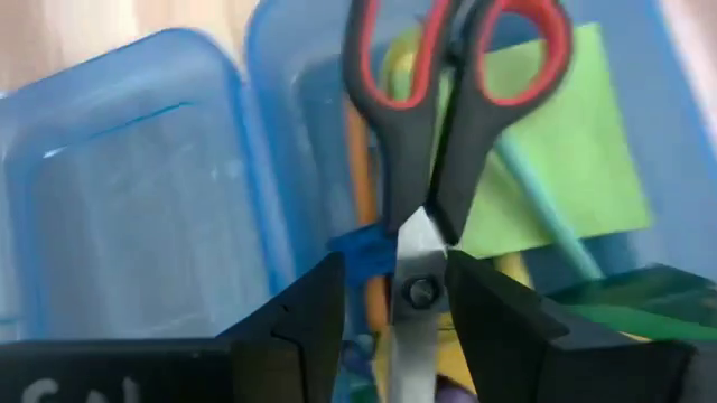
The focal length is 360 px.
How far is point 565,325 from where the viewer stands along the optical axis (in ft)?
0.204

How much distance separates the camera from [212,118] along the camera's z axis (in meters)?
0.159

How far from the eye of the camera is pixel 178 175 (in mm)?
158

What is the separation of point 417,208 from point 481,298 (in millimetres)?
36

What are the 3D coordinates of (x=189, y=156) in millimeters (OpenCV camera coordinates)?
(-76, -21, 159)

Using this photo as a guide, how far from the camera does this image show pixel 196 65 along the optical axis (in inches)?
6.38

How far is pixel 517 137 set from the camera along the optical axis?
12.8cm

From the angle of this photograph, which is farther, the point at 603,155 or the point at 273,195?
the point at 273,195

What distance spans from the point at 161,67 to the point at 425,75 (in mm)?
125

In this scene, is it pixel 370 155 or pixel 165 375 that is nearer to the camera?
pixel 165 375

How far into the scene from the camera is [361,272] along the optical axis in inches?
5.27

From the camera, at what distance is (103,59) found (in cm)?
16.7

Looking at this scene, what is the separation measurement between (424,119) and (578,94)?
60 mm

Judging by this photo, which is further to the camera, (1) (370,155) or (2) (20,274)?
(2) (20,274)

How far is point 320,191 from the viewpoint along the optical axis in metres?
0.151

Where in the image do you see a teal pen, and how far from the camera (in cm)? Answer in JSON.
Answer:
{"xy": [550, 213], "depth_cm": 12.6}

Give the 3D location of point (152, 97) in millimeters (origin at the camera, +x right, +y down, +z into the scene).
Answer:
(-94, -48, 163)

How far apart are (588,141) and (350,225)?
3.61 inches

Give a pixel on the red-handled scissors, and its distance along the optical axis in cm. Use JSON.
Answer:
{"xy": [408, 148], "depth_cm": 10.9}

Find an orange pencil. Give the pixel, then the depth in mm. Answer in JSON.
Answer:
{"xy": [361, 184], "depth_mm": 140}
